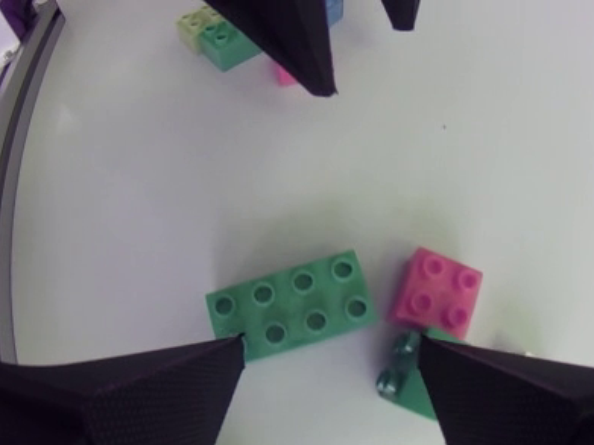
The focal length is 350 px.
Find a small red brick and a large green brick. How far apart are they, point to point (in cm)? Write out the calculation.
Small red brick: pixel (439, 292), depth ≈ 13.5 cm
Large green brick: pixel (293, 304), depth ≈ 12.9 cm
Gap across the image ≈ 5.8 cm
Depth gap = 13.5 - 12.9 = 0.6 cm
Total distance = sqrt(gap across the image^2 + depth gap^2) = sqrt(5.8^2 + 0.6^2) = 5.8 cm
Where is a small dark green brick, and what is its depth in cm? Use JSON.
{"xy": [406, 378], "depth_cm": 11.3}
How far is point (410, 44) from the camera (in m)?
0.211
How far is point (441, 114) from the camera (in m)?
0.190
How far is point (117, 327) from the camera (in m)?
0.141
